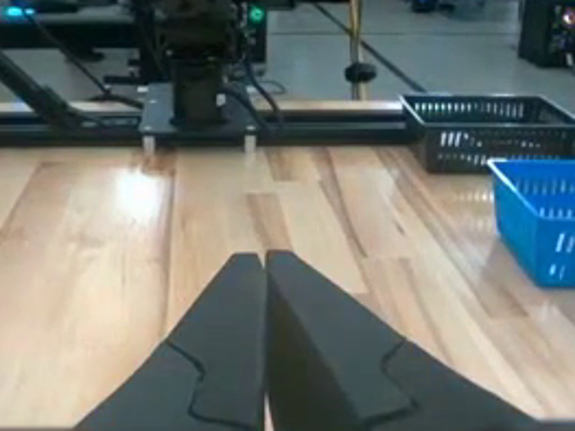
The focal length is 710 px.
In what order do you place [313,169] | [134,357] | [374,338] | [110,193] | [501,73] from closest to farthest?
[374,338], [134,357], [110,193], [313,169], [501,73]

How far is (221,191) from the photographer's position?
643 mm

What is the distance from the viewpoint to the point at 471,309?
481mm

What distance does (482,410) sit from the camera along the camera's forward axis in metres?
0.065

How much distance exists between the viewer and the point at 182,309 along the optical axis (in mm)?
458

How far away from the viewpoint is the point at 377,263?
531 mm

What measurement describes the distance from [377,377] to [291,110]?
30.16 inches

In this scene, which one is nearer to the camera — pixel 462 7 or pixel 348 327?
pixel 348 327

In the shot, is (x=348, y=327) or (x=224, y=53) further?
(x=224, y=53)

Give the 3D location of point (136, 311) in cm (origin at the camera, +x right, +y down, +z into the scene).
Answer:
(-9.8, 6.1, 45.1)

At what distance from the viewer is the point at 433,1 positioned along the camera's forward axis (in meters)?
6.062

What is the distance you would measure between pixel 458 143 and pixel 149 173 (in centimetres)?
29.7

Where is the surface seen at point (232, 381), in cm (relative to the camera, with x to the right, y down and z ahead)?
(-0.5, 1.5, 6.6)

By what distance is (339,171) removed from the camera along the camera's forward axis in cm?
70.4

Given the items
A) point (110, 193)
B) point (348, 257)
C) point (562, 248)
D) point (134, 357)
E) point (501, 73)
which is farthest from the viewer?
point (501, 73)

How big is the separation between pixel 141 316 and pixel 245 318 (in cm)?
38.3

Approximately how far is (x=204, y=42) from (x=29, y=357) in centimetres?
40.6

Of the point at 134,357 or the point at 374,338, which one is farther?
the point at 134,357

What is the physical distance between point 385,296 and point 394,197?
174 millimetres

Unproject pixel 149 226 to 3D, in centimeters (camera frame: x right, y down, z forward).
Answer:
(-11.3, 0.9, 56.8)

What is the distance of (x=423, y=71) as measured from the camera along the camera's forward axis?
4.802 meters

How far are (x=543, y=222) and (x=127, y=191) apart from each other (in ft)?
1.129

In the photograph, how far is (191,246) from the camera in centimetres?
53.9
